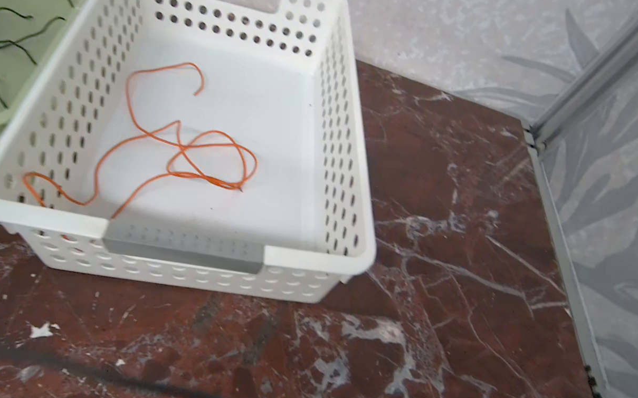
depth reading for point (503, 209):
15.6 inches
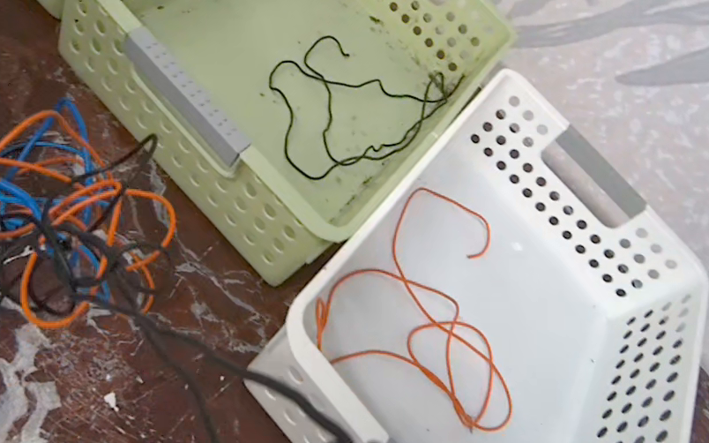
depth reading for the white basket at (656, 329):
17.7 inches
